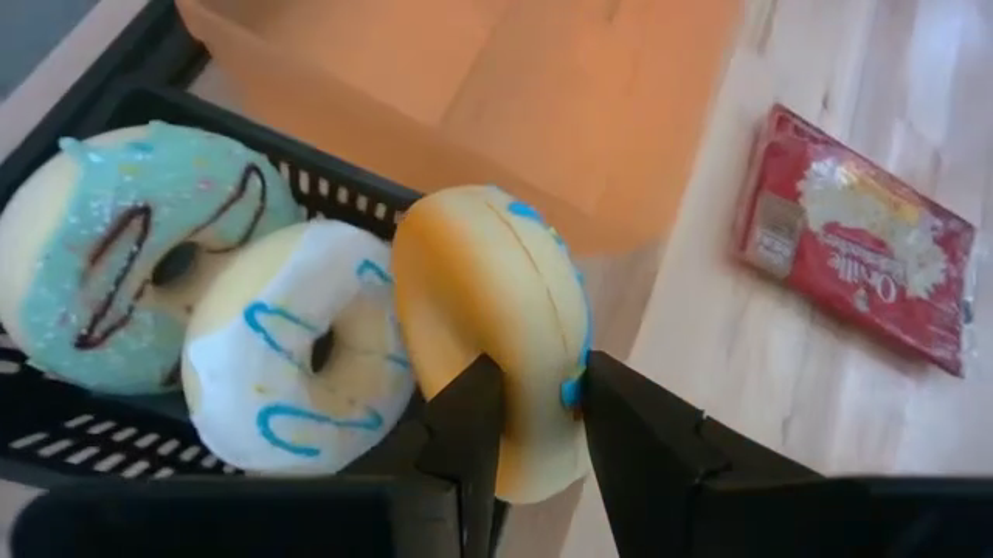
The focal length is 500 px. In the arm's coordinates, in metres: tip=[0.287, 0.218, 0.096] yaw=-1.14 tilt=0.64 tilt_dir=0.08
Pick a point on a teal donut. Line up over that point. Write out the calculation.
Teal donut: pixel (117, 250)
Where the gripper would land: (546, 371)
Error right in the image ≈ -0.100 m
Error up in the image ≈ 0.031 m
Image right, in the arm's axes = (cos(yaw), sin(yaw)) = (cos(-1.14), sin(-1.14)) = (0.418, -0.909)
Image up, in the arm's axes = (-sin(yaw), cos(yaw)) = (0.909, 0.418)
Move = error right × image right + error up × image up = -0.100 × (0.418, -0.909) + 0.031 × (0.909, 0.418) = (-0.014, 0.104) m
Target = tip + move = (0.287, 0.218) + (-0.014, 0.104) = (0.273, 0.322) m
Distance to move = √((-0.014)² + 0.104²) = 0.105 m
Already lined up (within 0.02 m)? 0.105 ≥ 0.02, so no
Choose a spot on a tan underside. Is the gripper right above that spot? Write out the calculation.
Tan underside: pixel (483, 349)
Where the gripper would land: (546, 371)
Error right in the image ≈ -0.014 m
Error up in the image ≈ 0.004 m
Image right, in the arm's axes = (cos(yaw), sin(yaw)) = (cos(-1.14), sin(-1.14)) = (0.418, -0.909)
Image up, in the arm's axes = (-sin(yaw), cos(yaw)) = (0.909, 0.418)
Move = error right × image right + error up × image up = -0.014 × (0.418, -0.909) + 0.004 × (0.909, 0.418) = (-0.002, 0.014) m
Target = tip + move = (0.287, 0.218) + (-0.002, 0.014) = (0.285, 0.232) m
Distance to move = √((-0.002)² + 0.014²) = 0.014 m
Lined up (within 0.02 m)? 0.014 < 0.02, so yes
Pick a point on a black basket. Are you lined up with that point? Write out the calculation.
Black basket: pixel (157, 451)
Where the gripper would land: (546, 371)
Error right in the image ≈ -0.099 m
Error up in the image ≈ -0.021 m
Image right, in the arm's axes = (cos(yaw), sin(yaw)) = (cos(-1.14), sin(-1.14)) = (0.418, -0.909)
Image up, in the arm's axes = (-sin(yaw), cos(yaw)) = (0.909, 0.418)
Move = error right × image right + error up × image up = -0.099 × (0.418, -0.909) + (-0.021) × (0.909, 0.418) = (-0.060, 0.081) m
Target = tip + move = (0.287, 0.218) + (-0.060, 0.081) = (0.227, 0.299) m
Distance to move = √((-0.060)² + 0.081²) = 0.101 m
Lined up (within 0.02 m)? 0.101 ≥ 0.02, so no
